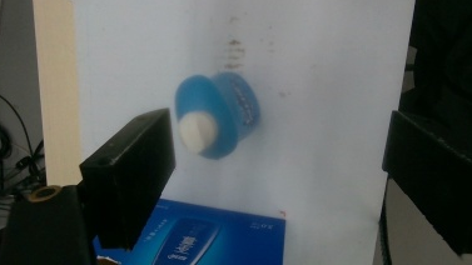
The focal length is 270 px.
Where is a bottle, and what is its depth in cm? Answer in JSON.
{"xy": [227, 111], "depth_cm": 25.4}
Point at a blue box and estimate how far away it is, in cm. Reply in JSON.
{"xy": [193, 240], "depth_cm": 36.1}
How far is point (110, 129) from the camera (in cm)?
45.7
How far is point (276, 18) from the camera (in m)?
0.386
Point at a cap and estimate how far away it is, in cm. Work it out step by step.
Pixel: (195, 131)
Edge pixels: (198, 111), (198, 153)
Span in the image = 153 − 111 = 42 px
Actual span ≈ 3.5 cm
Distance = focal length × actual span / span in the image = 270 × 3.5 / 42 = 22.5 cm
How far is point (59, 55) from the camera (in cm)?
46.0
